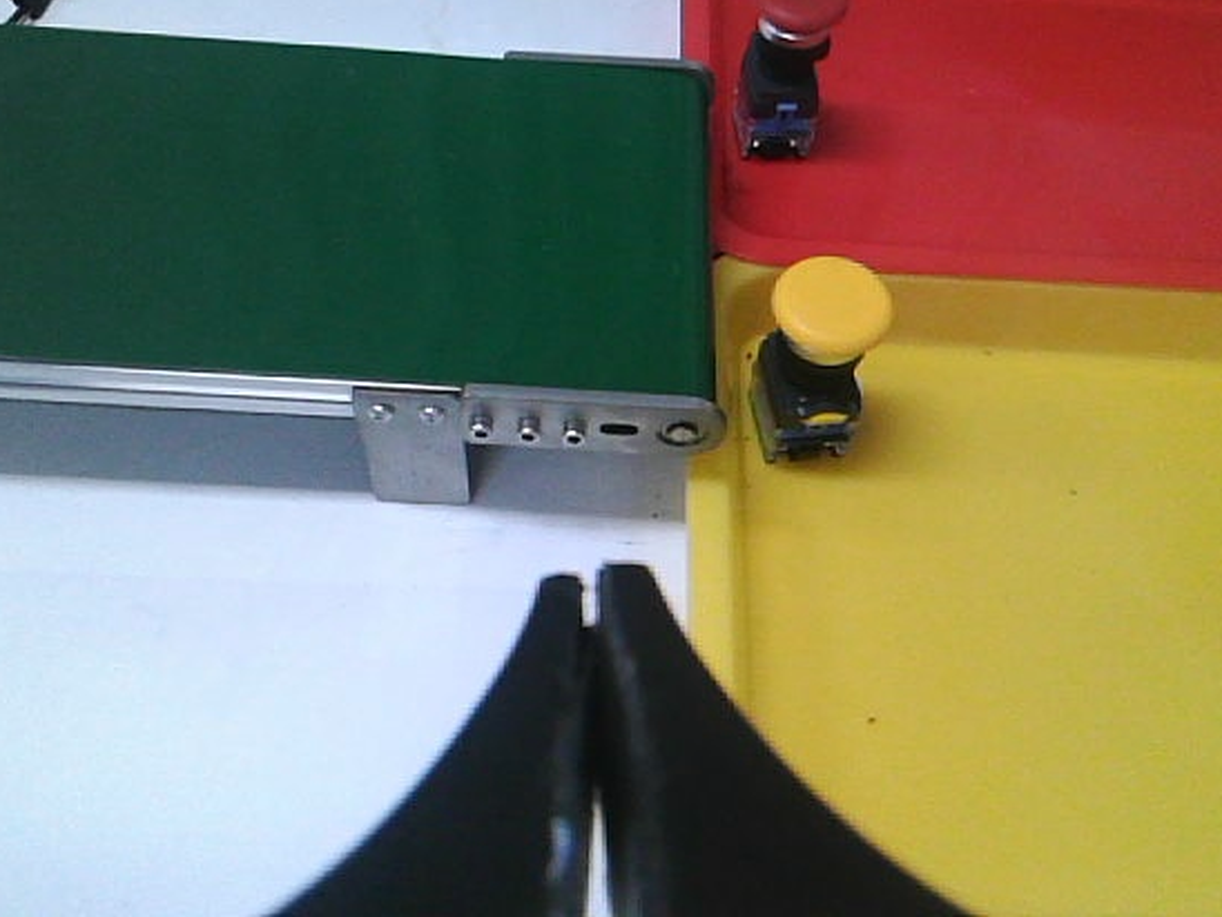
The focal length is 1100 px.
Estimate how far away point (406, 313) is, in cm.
34.3
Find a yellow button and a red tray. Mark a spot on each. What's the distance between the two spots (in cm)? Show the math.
Yellow button: at (830, 302), depth ≈ 34.1 cm
Red tray: at (1064, 79), depth ≈ 51.7 cm
Gap across the image ≈ 18.5 cm
Depth gap = 51.7 − 34.1 = 17.6 cm
Distance = √(gap across the image² + depth gap²) = √(18.5² + 17.6²) = 25.5 cm
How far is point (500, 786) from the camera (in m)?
0.074
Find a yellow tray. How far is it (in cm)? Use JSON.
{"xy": [1013, 628], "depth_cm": 36.0}
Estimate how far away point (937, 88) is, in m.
0.512
